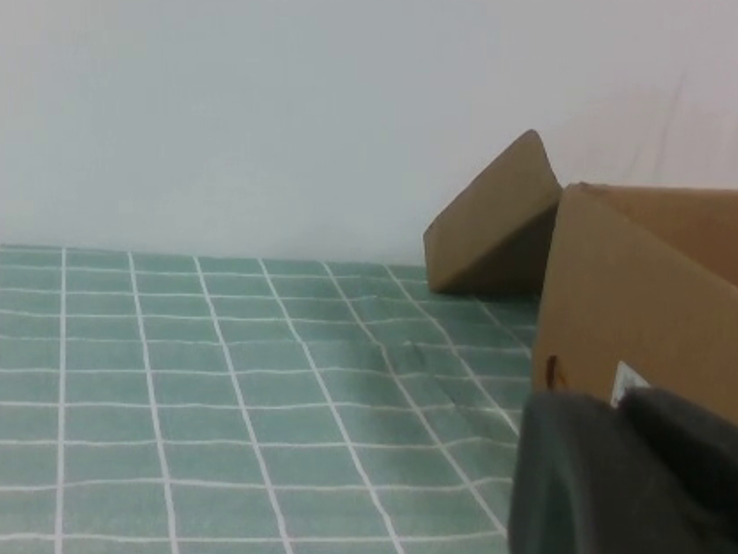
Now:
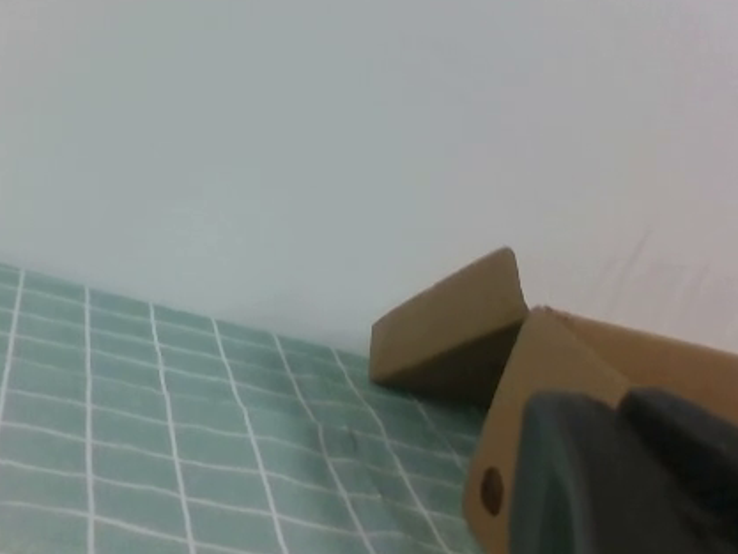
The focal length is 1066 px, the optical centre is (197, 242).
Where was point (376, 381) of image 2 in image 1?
[435, 290]
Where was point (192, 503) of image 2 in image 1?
[265, 448]
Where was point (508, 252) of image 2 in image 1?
[533, 134]
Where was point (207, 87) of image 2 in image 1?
[206, 30]
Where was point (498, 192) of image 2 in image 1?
[522, 73]
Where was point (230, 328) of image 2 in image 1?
[278, 265]
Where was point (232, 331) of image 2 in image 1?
[281, 268]
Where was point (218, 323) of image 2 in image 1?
[265, 262]
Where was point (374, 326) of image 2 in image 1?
[424, 236]
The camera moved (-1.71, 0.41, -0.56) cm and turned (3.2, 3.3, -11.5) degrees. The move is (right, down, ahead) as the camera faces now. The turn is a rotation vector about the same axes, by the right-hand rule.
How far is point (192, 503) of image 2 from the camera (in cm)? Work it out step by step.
Same point in image 1: (265, 448)
Lens distortion: small
Corrected for the turn = (265, 448) rotated by (-3.2, -3.3, 11.5) degrees = (155, 513)
Parallax in x = 155 - 192 = -37 px
Pixels from centre = 155 - 197 = -42 px
Depth = (focal length × move right - pixels from centre × move ahead) / parallax = (1066 × (-1.71) - (-42) × (-0.56)) / (-37) = (-1822.86 - 23.52) / (-37) = -1846.38 / (-37) = 49.9 cm
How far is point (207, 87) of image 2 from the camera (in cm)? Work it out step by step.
Same point in image 1: (206, 30)
Lens distortion: small
Corrected for the turn = (206, 30) rotated by (-3.2, -3.3, 11.5) degrees = (181, 91)
Parallax in x = 181 - 207 = -26 px
Pixels from centre = 181 - 197 = -16 px
Depth = (focal length × move right - pixels from centre × move ahead) / parallax = (1066 × (-1.71) - (-16) × (-0.56)) / (-26) = (-1822.86 - 8.96) / (-26) = -1831.82 / (-26) = 70.5 cm
